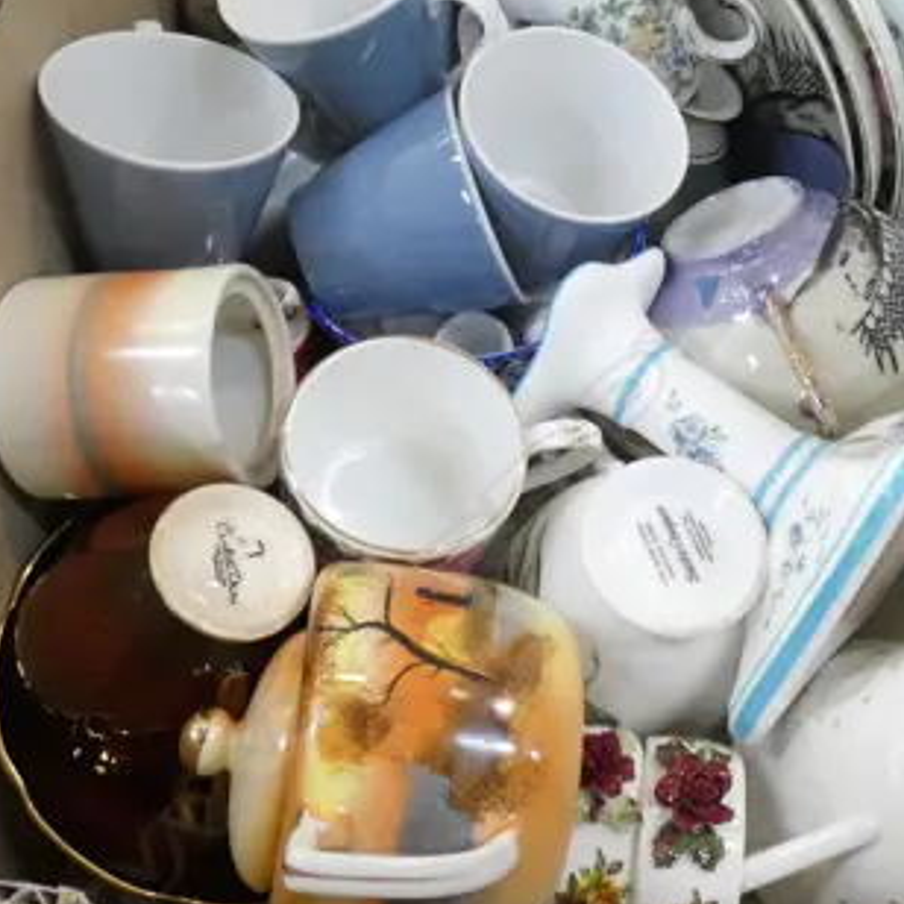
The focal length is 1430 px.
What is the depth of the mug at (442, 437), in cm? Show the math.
Opposite edges: (280, 452), (606, 452)
Actual size ≈ 12.0 cm
Apparent size = 606 − 280 = 326 px
Depth = focal length × actual size / apparent size = 1430 × 12.0 / 326 = 52.6 cm
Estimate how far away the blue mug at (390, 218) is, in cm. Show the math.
Opposite edges: (437, 92), (511, 306)
Actual size ≈ 8.3 cm
Apparent size = √((511 − 437)² + (306 − 92)²) = 226 px
Depth = focal length × actual size / apparent size = 1430 × 8.3 / 226 = 52.5 cm
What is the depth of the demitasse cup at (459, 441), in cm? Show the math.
Opposite edges: (280, 453), (605, 453)
Actual size ≈ 11.9 cm
Apparent size = 605 − 280 = 325 px
Depth = focal length × actual size / apparent size = 1430 × 11.9 / 325 = 52.4 cm
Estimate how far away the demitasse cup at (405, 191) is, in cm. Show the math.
Opposite edges: (439, 90), (513, 306)
Actual size ≈ 8.3 cm
Apparent size = √((513 − 439)² + (306 − 90)²) = 228 px
Depth = focal length × actual size / apparent size = 1430 × 8.3 / 228 = 52.1 cm
